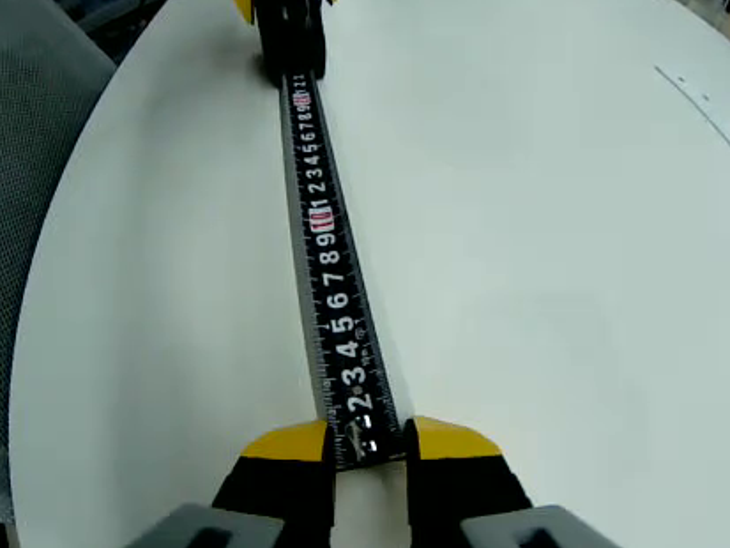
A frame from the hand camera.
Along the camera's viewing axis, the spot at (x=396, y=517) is 113 mm out.
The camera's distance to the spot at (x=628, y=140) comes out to 205 mm.
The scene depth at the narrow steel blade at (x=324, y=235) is 160 mm.
